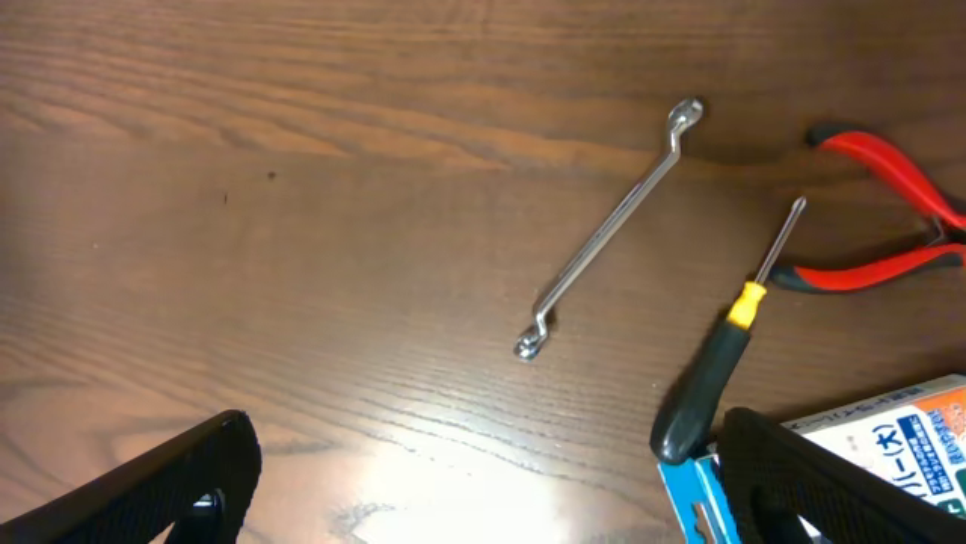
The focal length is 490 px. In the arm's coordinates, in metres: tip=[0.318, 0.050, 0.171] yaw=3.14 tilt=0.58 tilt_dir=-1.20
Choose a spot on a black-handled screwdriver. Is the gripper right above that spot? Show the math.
Black-handled screwdriver: at (723, 370)
Spot straight below the gripper: (556, 369)
Gap right in the image ≈ 0.083 m
Gap up in the image ≈ 0.002 m
Image right, in the arm's axes = (cos(yaw), sin(yaw)) = (cos(3.14), sin(3.14)) = (-1.000, 0.002)
Image up, in the arm's axes = (-sin(yaw), cos(yaw)) = (-0.002, -1.000)
Move = gap right × image right + gap up × image up = 0.083 × (-1.000, 0.002) + 0.002 × (-0.002, -1.000) = (-0.083, -0.002) m
Target = tip + move = (0.318, 0.050) + (-0.083, -0.002) = (0.235, 0.048) m
Length of the move = √((-0.083)² + (-0.002)²) = 0.083 m
Lined up (within 0.02 m)? 0.083 ≥ 0.02, so no
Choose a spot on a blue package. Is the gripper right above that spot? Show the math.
Blue package: at (894, 452)
Spot straight below the gripper: (556, 369)
Gap right in the image ≈ 0.147 m
Gap up in the image ≈ -0.030 m
Image right, in the arm's axes = (cos(yaw), sin(yaw)) = (cos(3.14), sin(3.14)) = (-1.000, 0.002)
Image up, in the arm's axes = (-sin(yaw), cos(yaw)) = (-0.002, -1.000)
Move = gap right × image right + gap up × image up = 0.147 × (-1.000, 0.002) + (-0.030) × (-0.002, -1.000) = (-0.147, 0.030) m
Target = tip + move = (0.318, 0.050) + (-0.147, 0.030) = (0.171, 0.080) m
Length of the move = √((-0.147)² + 0.030²) = 0.150 m
Lined up (within 0.02 m)? 0.150 ≥ 0.02, so no
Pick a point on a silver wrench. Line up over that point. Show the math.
Silver wrench: at (612, 227)
Spot straight below the gripper: (556, 369)
Gap right in the image ≈ 0.031 m
Gap up in the image ≈ 0.078 m
Image right, in the arm's axes = (cos(yaw), sin(yaw)) = (cos(3.14), sin(3.14)) = (-1.000, 0.002)
Image up, in the arm's axes = (-sin(yaw), cos(yaw)) = (-0.002, -1.000)
Move = gap right × image right + gap up × image up = 0.031 × (-1.000, 0.002) + 0.078 × (-0.002, -1.000) = (-0.031, -0.078) m
Target = tip + move = (0.318, 0.050) + (-0.031, -0.078) = (0.287, -0.028) m
Length of the move = √((-0.031)² + (-0.078)²) = 0.084 m
Lined up already (within 0.02 m)? 0.084 ≥ 0.02, so no
